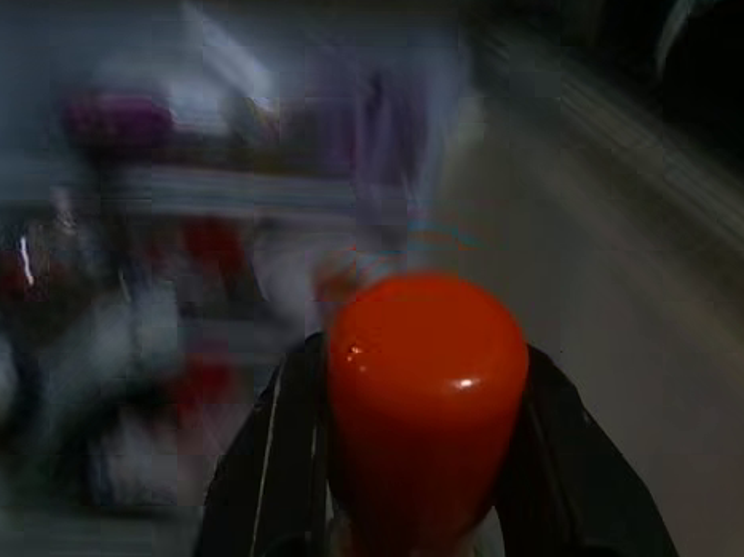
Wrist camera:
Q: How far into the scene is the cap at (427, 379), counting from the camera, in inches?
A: approx. 2.8 in
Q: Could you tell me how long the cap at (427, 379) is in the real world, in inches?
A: approx. 1.4 in
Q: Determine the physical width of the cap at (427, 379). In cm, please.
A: approx. 2.1 cm
